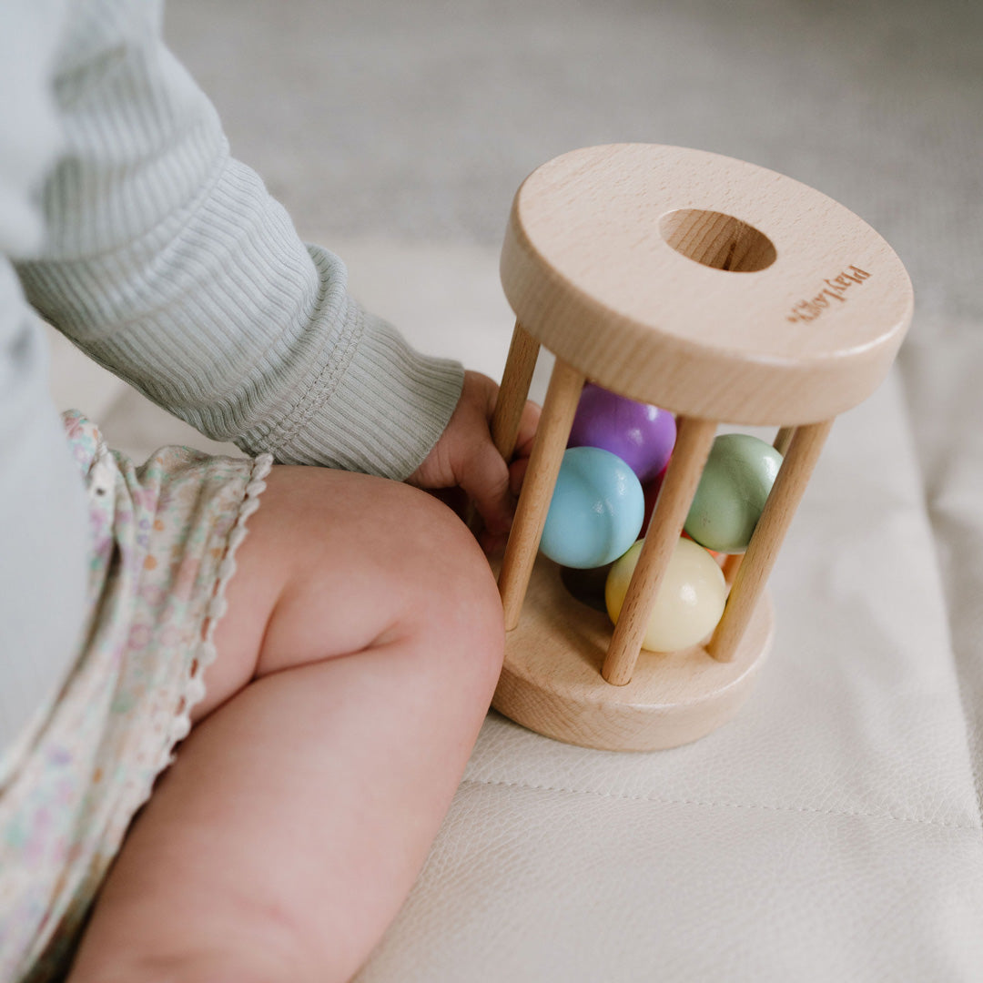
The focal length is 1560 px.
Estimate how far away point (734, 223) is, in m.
0.417
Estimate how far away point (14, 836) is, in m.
0.334
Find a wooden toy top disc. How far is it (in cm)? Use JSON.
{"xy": [704, 285], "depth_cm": 38.1}
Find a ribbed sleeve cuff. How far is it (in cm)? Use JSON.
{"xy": [368, 406], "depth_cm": 44.3}
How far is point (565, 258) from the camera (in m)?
0.382
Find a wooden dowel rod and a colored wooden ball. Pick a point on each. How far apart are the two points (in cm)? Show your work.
Wooden dowel rod: pixel (658, 547), depth ≈ 40.3 cm
Colored wooden ball: pixel (674, 597), depth ≈ 43.5 cm
Gap in the image plane ≈ 1.7 cm
Depth gap = 43.5 - 40.3 = 3.2 cm
Straight-line distance = √(gap in the image plane² + depth gap²) = √(1.7² + 3.2²) = 3.6 cm
